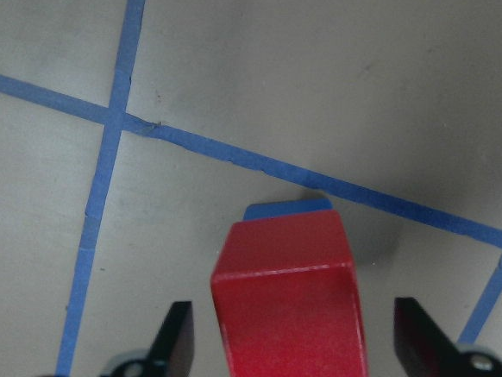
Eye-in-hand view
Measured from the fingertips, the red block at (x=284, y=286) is 35 millimetres away.
